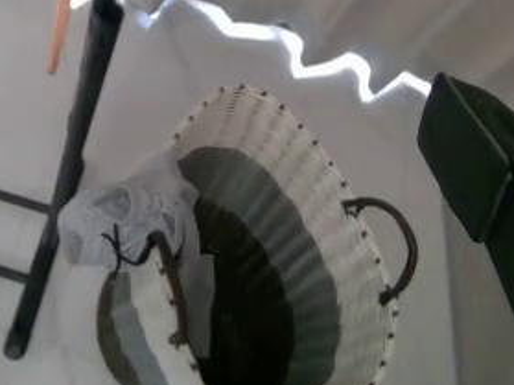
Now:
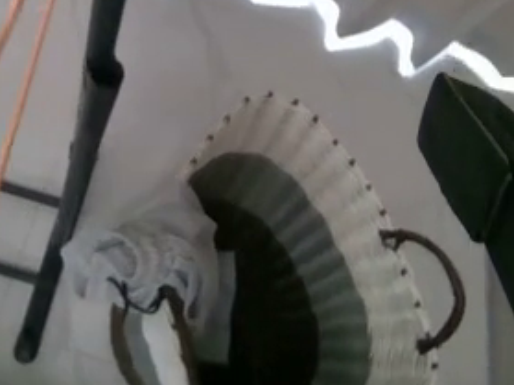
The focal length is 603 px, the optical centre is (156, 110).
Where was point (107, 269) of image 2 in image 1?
[102, 221]
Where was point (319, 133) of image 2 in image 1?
[286, 120]
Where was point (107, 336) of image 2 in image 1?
[94, 327]
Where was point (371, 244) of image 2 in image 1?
[335, 216]
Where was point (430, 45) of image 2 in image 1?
[385, 73]
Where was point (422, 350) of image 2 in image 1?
[383, 302]
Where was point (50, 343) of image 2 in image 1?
[39, 339]
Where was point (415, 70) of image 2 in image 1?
[373, 96]
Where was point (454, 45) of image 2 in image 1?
[404, 73]
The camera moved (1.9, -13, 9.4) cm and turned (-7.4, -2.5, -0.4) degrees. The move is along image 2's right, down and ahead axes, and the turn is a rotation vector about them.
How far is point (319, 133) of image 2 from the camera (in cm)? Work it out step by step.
In image 1: (286, 120)
Lens distortion: small
With the camera's turn undone = (286, 120) rotated by (7.4, 2.5, 0.4) degrees = (315, 43)
Shift in y = 43 − 133 = -90 px
Pixels from centre = 43 − 110 = -67 px
Depth = (focal length × move down − pixels from centre × move ahead) ÷ shift = (603 × (-13) − (-67) × 9.4) ÷ (-90) = (-7839 − (-629.8)) ÷ (-90) = -7209.2 ÷ (-90) = 80.1 cm
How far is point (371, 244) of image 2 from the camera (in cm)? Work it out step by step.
In image 1: (335, 216)
Lens distortion: small
With the camera's turn undone = (335, 216) rotated by (7.4, 2.5, 0.4) degrees = (361, 139)
Shift in y = 139 − 244 = -105 px
Pixels from centre = 139 − 110 = 29 px
Depth = (focal length × move down − pixels from centre × move ahead) ÷ shift = (603 × (-13) − 29 × 9.4) ÷ (-105) = (-7839 − 272.6) ÷ (-105) = -8111.6 ÷ (-105) = 77.3 cm
